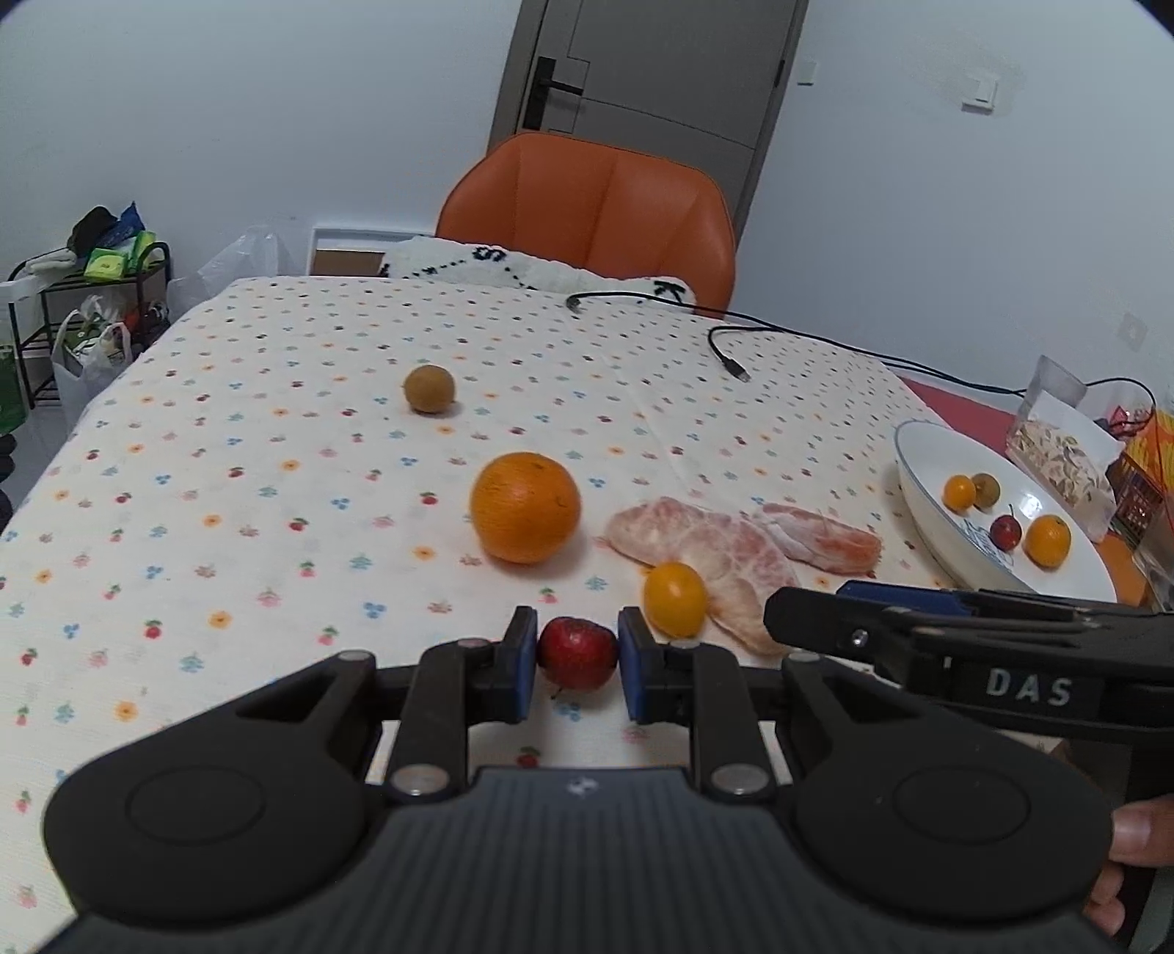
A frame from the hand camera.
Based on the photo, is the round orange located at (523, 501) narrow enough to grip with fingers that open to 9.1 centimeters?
yes
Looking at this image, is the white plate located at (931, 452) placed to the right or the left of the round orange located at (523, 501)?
right
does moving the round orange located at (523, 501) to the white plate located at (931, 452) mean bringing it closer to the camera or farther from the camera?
farther
